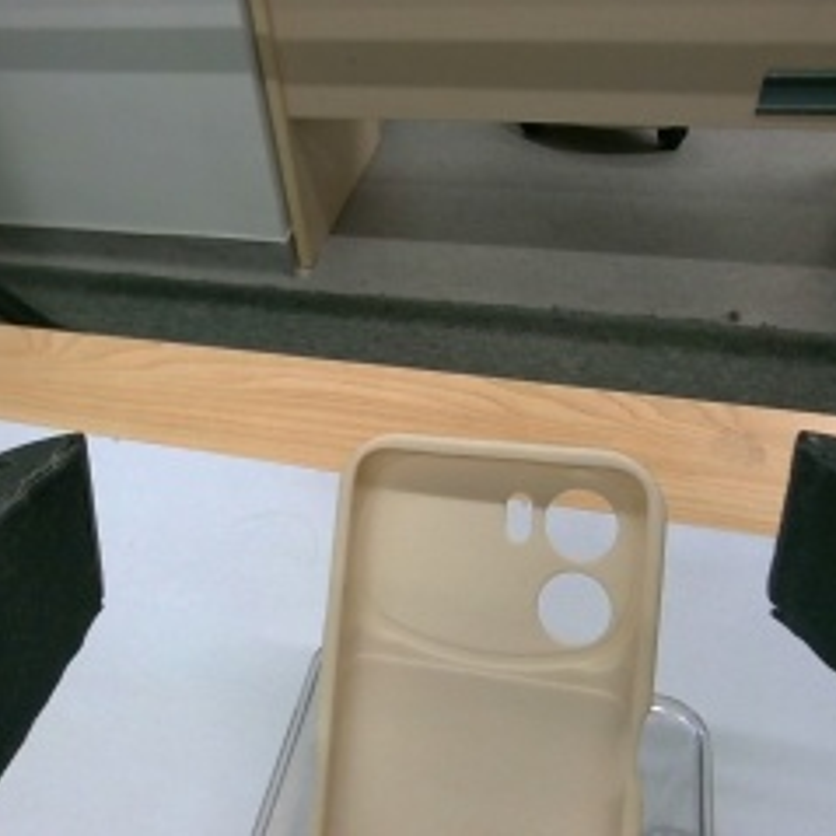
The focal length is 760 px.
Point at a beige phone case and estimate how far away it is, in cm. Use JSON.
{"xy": [491, 627], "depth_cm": 19.5}
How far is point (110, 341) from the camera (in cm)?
47.4
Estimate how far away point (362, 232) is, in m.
1.686
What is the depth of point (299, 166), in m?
1.452
